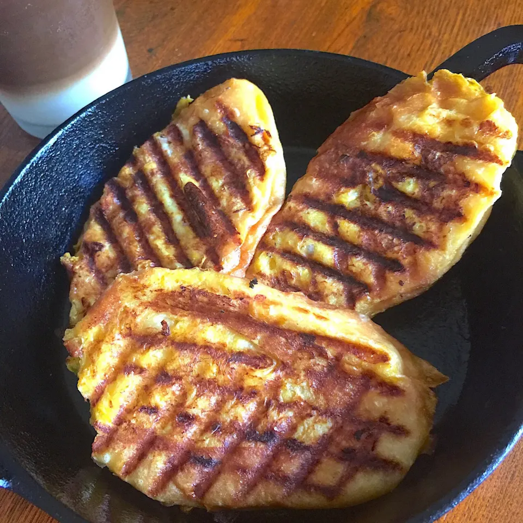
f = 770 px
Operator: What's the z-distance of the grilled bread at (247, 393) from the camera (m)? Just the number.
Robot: 0.352
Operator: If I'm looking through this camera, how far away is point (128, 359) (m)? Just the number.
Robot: 0.366
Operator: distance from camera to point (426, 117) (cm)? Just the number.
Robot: 39.2
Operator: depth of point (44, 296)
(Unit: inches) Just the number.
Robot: 17.0
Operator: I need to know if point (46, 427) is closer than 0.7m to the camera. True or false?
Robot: true
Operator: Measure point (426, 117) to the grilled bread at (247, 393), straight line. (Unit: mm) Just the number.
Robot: 167
